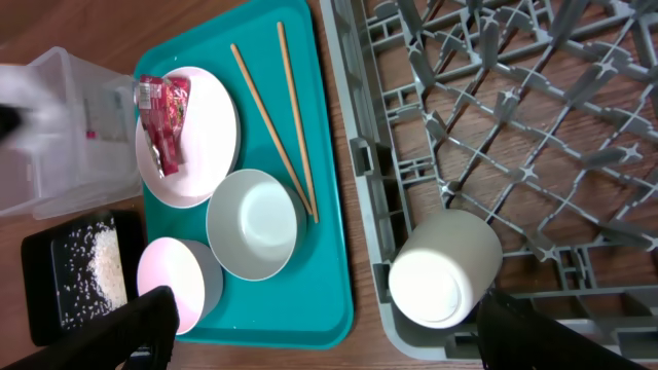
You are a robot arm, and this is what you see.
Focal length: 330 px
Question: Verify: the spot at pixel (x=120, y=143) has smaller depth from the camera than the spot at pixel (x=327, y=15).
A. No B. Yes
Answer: A.

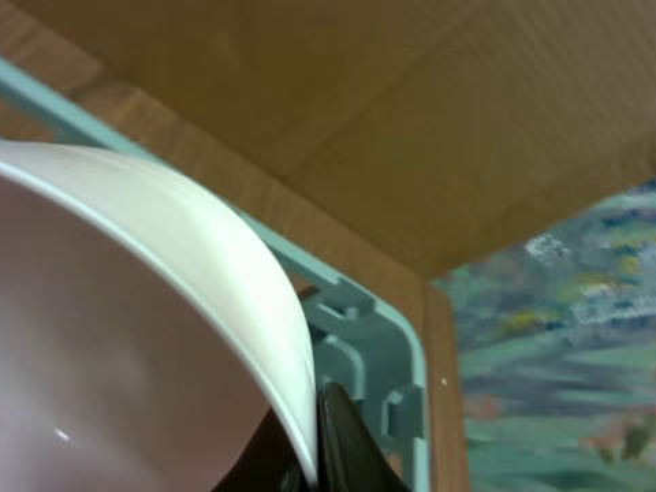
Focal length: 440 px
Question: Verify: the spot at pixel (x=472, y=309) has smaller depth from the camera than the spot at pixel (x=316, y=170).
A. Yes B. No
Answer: B.

